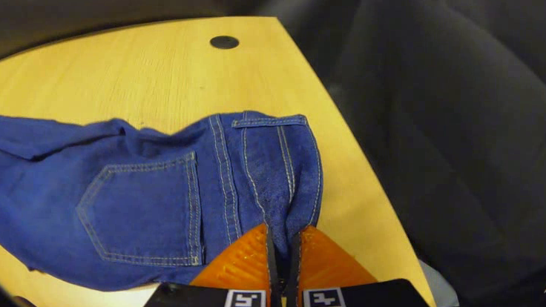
I want to know how far the back pocket near (145, 208) is from the camera. [cm] Digits only. 19.1
I want to know how far the point at (455, 4) is from the camera. [cm] Digits only. 28.6
I want to know how far the table near (105, 73) is from the camera. [cm] Digits only. 30.0
I want to know how far the point at (350, 290) is from the camera. [cm] Digits only. 6.9
